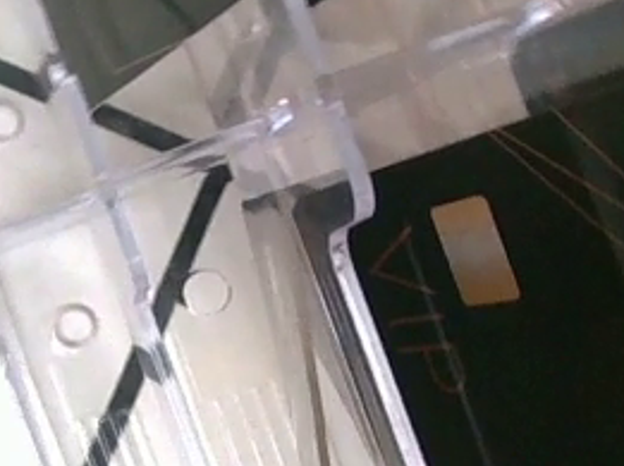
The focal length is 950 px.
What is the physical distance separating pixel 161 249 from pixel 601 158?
90 millimetres

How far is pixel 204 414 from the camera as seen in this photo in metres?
0.16

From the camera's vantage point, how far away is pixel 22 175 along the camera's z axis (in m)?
0.16

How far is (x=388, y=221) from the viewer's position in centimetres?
10.3

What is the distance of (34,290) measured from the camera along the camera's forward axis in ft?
0.52

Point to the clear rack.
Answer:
(149, 290)

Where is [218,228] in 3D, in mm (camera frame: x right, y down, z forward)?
(-16, -1, 158)

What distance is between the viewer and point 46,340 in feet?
0.52

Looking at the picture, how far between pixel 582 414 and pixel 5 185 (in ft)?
0.34

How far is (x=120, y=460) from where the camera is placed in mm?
161

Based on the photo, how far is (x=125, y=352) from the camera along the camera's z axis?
0.16 m

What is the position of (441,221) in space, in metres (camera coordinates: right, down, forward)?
(0.013, -0.001, 0.098)

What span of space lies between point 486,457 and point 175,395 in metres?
0.07

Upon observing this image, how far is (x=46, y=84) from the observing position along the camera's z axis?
0.518ft
